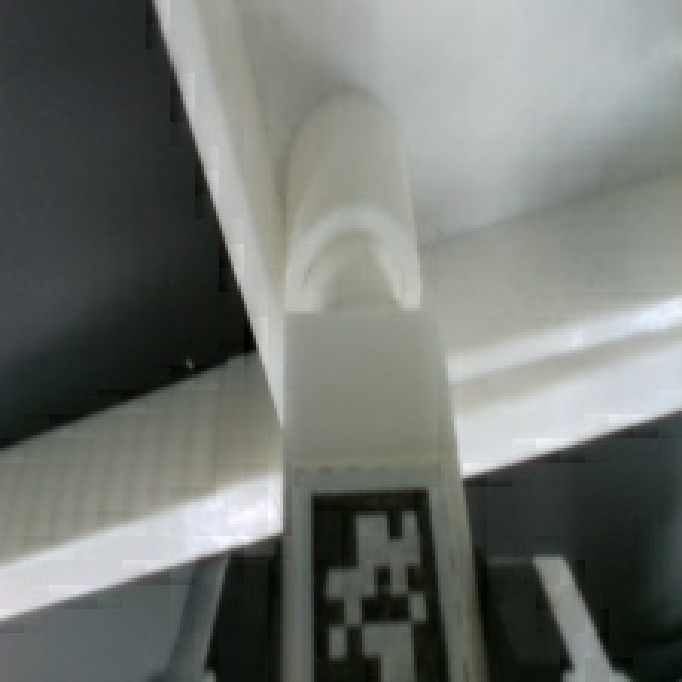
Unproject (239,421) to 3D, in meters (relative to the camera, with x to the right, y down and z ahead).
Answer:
(-0.035, 0.016, 0.160)

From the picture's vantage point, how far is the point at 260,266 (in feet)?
0.371

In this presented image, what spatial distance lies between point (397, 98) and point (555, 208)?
0.178ft

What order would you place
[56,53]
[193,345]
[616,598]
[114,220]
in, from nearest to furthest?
[56,53] → [114,220] → [193,345] → [616,598]

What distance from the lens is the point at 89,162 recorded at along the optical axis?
0.434 feet

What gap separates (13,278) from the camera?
14.9 cm

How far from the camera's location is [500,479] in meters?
0.214

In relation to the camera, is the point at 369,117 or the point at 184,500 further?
the point at 184,500

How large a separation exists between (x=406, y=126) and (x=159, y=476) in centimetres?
10.2

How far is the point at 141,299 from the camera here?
156mm

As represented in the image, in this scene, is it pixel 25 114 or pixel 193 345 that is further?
pixel 193 345

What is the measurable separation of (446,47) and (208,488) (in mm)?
102

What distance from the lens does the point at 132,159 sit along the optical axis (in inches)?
5.21

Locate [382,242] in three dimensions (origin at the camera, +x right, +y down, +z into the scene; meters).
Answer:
(0.007, -0.010, 0.095)

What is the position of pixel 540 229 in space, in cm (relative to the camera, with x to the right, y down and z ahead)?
(5.7, -1.8, 14.3)

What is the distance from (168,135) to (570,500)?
19.5cm

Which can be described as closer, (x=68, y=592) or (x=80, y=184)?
(x=80, y=184)

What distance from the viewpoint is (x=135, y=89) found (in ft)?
0.403

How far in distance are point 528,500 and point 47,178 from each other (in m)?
0.202

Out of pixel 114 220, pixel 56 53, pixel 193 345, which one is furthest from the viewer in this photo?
pixel 193 345

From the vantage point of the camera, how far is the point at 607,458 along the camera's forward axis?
21.1 cm

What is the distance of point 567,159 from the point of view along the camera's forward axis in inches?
5.40

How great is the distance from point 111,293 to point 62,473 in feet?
0.159
